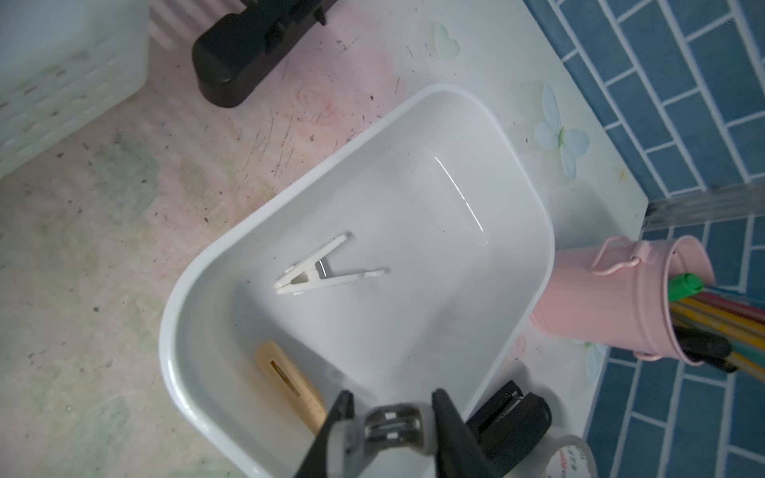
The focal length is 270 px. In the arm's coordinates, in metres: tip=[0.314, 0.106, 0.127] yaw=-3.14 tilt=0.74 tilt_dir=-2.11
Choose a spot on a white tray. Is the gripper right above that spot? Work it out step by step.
White tray: at (459, 194)
Spot straight below the gripper: (388, 400)
Error right in the picture: about 0.117 m
Error up in the picture: about 0.119 m
Picture right, in the arm's axes = (cos(yaw), sin(yaw)) = (cos(-3.14), sin(-3.14)) = (-1.000, -0.002)
Picture up, in the arm's axes = (-sin(yaw), cos(yaw)) = (0.002, -1.000)
Move = error right * picture right + error up * picture up = 0.117 * (-1.000, -0.002) + 0.119 * (0.002, -1.000) = (-0.117, -0.119) m
New position = tip + move = (0.314, 0.106) + (-0.117, -0.119) = (0.197, -0.013) m
Length of the move = sqrt((-0.117)^2 + (-0.119)^2) = 0.167 m
Lined up (within 0.02 m)? 0.167 >= 0.02, so no
